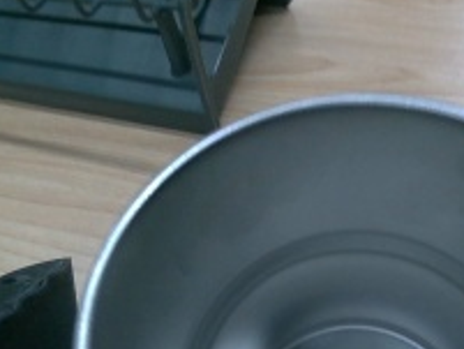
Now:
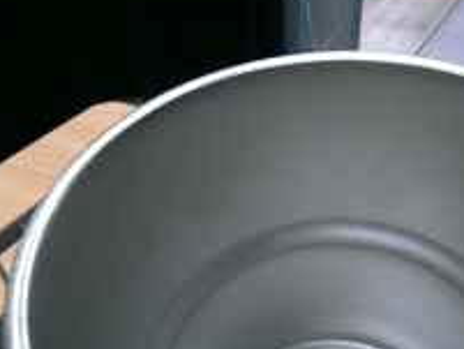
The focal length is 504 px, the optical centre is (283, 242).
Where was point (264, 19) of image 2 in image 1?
out of view
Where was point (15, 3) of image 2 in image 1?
out of view
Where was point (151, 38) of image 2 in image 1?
out of view
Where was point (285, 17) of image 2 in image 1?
out of view
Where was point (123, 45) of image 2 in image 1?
out of view
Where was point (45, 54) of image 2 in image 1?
out of view
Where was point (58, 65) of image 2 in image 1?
out of view
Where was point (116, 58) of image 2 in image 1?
out of view
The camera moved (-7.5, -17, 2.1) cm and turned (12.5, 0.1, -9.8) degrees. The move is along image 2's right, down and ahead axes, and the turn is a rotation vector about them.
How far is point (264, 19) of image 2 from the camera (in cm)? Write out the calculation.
Match in image 1: out of view, so can't triangulate
Depth by eye ≈ 129.6 cm
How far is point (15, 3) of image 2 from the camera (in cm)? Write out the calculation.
Match in image 1: out of view, so can't triangulate
Depth by eye ≈ 105.1 cm
